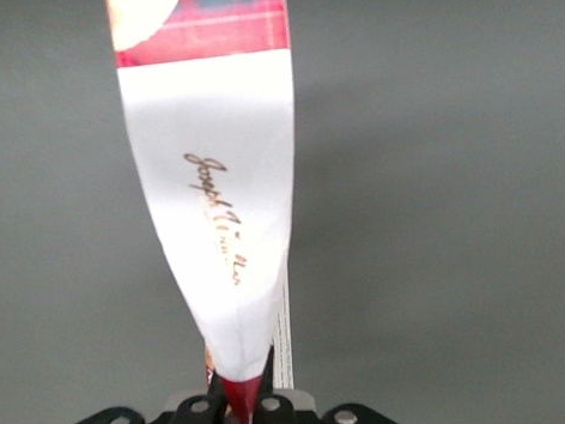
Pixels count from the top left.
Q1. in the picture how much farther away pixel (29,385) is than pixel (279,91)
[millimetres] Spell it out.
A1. Three hundred three millimetres.

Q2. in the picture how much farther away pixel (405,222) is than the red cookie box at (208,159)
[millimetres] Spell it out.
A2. Two hundred ninety-nine millimetres.

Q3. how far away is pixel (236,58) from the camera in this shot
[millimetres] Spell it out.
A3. One hundred eight millimetres.

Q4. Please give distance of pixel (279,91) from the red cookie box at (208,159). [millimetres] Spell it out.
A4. Twenty-four millimetres.

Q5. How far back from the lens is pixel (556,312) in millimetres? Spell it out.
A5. Four hundred thirty-nine millimetres.

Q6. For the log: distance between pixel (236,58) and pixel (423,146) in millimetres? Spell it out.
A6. Three hundred seventeen millimetres.

